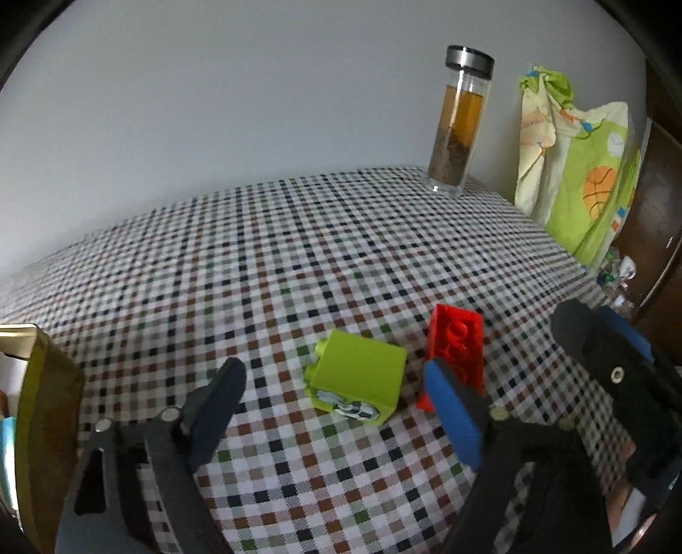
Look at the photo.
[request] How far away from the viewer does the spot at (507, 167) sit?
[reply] 45.0 cm
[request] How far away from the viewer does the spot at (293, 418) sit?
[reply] 12.1 cm
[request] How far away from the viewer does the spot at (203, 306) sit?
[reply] 16.7 cm
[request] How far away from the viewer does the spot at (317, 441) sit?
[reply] 11.4 cm
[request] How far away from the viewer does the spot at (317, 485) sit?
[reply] 9.8 cm
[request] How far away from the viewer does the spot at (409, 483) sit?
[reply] 9.9 cm
